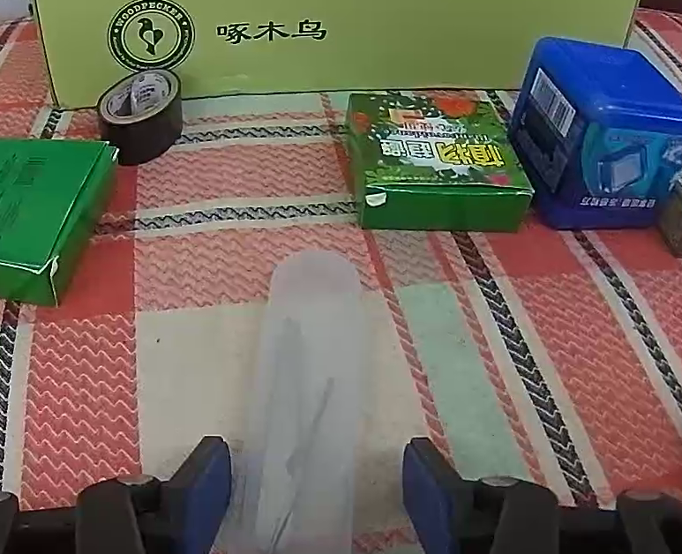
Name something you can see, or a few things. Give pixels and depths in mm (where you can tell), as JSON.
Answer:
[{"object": "clear plastic case", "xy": [308, 430]}, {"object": "tablecloth", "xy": [502, 342], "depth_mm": 197}, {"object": "green box", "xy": [334, 7], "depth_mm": 261}]

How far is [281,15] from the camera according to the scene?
0.850ft

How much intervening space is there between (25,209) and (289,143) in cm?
11.0

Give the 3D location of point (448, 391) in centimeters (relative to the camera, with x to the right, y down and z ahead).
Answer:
(3.1, 3.2, 18.3)

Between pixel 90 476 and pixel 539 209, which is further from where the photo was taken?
pixel 539 209

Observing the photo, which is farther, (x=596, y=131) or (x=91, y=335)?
(x=596, y=131)

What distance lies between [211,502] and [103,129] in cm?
16.8

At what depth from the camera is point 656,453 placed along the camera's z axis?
0.566ft

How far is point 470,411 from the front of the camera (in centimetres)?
17.8

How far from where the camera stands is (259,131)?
266 mm

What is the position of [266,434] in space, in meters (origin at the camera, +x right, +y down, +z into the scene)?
(-0.018, 0.039, 0.158)

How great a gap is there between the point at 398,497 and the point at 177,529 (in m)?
0.070

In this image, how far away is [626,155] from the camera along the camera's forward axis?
0.708ft

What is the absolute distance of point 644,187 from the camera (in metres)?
0.230

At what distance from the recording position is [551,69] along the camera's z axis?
0.741ft

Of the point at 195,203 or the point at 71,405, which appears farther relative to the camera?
the point at 195,203

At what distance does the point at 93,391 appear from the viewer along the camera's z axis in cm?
17.4

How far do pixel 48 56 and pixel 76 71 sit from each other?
0.014 m
